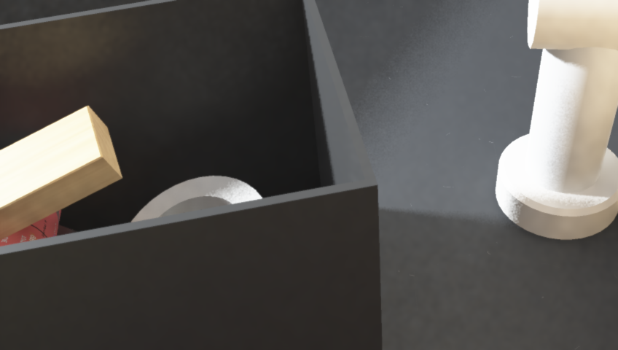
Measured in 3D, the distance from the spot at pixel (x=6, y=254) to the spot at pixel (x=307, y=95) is 273 mm.
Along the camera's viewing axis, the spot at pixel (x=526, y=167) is 616 mm out.
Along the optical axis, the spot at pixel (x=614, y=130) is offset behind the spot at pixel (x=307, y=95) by 126 mm.
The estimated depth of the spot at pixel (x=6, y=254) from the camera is 352 mm.
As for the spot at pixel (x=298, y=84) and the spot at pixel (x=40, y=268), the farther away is the spot at pixel (x=298, y=84).
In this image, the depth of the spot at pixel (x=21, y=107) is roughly 532 mm.
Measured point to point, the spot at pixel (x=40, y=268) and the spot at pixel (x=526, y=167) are 397 mm apart.
